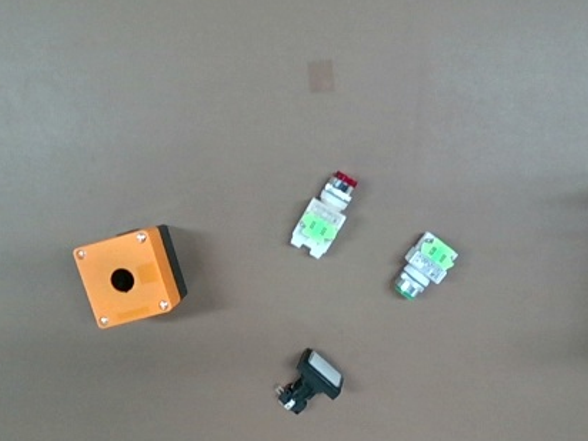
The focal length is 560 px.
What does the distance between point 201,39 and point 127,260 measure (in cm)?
22.0

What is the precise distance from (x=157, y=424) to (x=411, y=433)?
0.273 meters

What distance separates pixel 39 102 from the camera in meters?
0.556

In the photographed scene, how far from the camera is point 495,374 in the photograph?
55.9 cm

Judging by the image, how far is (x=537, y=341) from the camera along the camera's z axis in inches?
21.78

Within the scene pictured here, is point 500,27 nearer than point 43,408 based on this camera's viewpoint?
Yes

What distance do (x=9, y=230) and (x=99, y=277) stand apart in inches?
5.34

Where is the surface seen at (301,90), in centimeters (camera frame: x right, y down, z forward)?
(0.8, -12.4, 54.2)

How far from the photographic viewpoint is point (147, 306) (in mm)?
504

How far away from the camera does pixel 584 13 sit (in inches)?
20.56

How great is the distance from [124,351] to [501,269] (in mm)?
398

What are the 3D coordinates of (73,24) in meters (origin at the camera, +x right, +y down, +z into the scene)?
(-0.208, -0.184, 0.548)

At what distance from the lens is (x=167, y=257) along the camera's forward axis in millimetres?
533

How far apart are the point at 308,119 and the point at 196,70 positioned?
117mm

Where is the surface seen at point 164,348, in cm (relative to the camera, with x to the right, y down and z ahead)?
(-13.4, 13.4, 57.4)

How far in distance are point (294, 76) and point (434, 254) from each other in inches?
8.52

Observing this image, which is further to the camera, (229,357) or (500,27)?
(229,357)

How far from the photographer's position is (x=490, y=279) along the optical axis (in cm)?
55.0

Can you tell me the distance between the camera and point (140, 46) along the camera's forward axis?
1.792ft

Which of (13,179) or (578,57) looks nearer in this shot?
(578,57)

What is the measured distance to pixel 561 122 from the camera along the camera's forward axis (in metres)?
0.532
